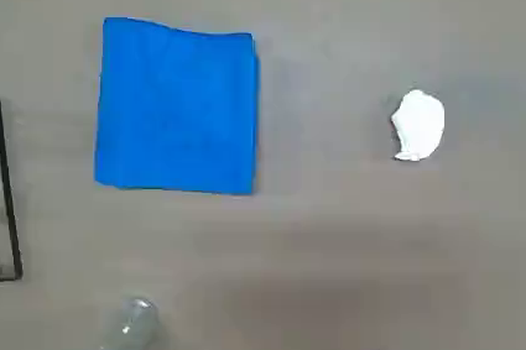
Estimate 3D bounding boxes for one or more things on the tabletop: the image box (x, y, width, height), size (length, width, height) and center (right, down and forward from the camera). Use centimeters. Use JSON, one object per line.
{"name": "blue cloth", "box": [94, 17, 165, 177], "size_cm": [18.7, 18.4, 2.0], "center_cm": [-9.8, -7.5, 57.1]}

